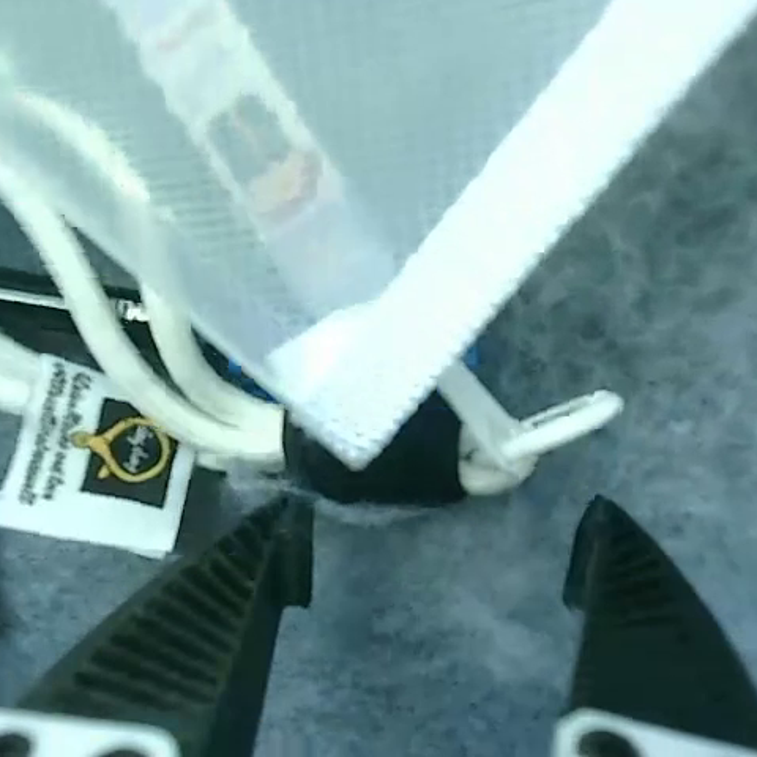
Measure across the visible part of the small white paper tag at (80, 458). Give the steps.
True span ≈ 2.9 cm
Endpoints: (18, 438), (186, 494)
Apparent span = √((186 − 18)² + (494 − 438)²) = 177 px
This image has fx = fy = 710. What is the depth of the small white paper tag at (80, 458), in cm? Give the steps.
Distance from the camera = focal length × true span ÷ apparent span = 710 × 2.9 ÷ 177 = 11.6 cm
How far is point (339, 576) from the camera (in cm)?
13.9
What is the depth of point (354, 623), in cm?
14.2
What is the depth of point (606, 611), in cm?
9.4
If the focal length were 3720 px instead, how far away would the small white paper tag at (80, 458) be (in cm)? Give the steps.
Distance from the camera = focal length × true span ÷ apparent span = 3720 × 2.9 ÷ 177 = 60.9 cm
